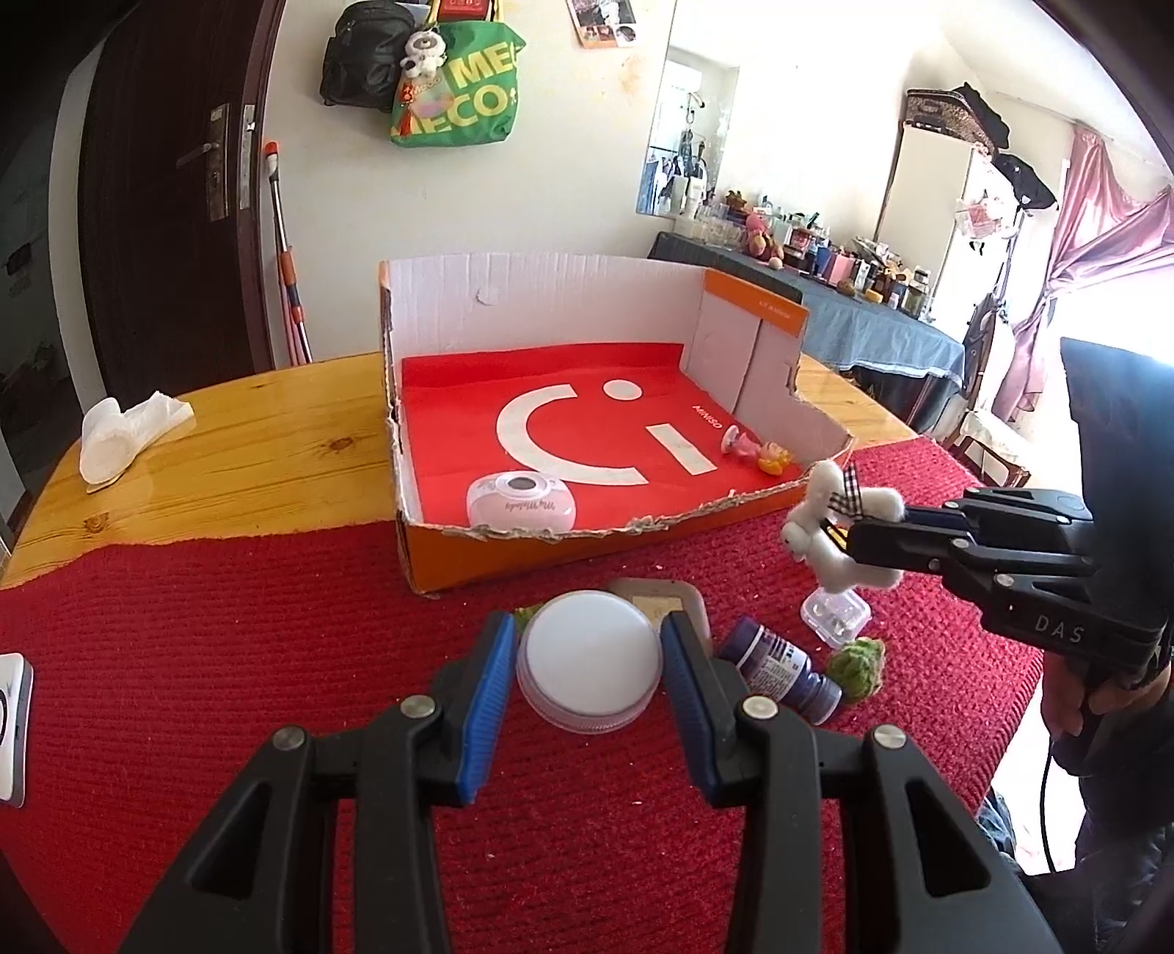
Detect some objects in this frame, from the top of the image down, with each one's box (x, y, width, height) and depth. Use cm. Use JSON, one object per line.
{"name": "orange cardboard box", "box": [379, 253, 473, 340], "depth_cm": 34.2}
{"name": "pink toy figurine", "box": [721, 425, 71, 51], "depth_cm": 28.1}
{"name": "pink toy camera", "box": [467, 471, 109, 62], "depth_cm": 19.9}
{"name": "clear plastic case", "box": [801, 588, 71, 61], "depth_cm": 19.9}
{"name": "dark blue bottle", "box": [718, 616, 124, 109], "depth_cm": 16.2}

